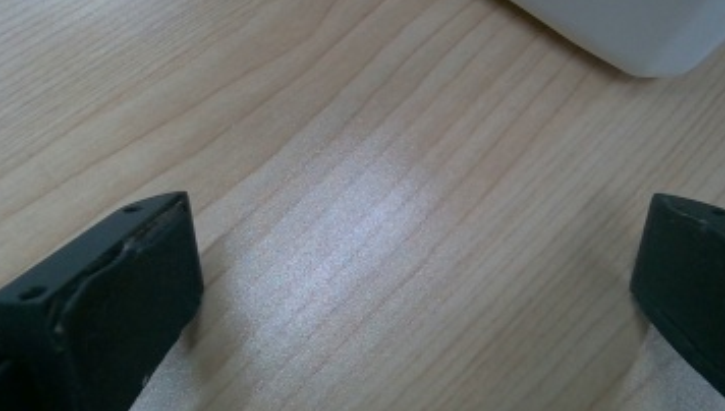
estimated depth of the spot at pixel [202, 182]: 4.3 in
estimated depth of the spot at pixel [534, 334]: 3.6 in
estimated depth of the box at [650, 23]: 3.9 in
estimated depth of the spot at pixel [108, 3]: 5.3 in
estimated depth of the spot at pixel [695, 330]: 2.7 in
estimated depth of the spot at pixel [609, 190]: 4.1 in
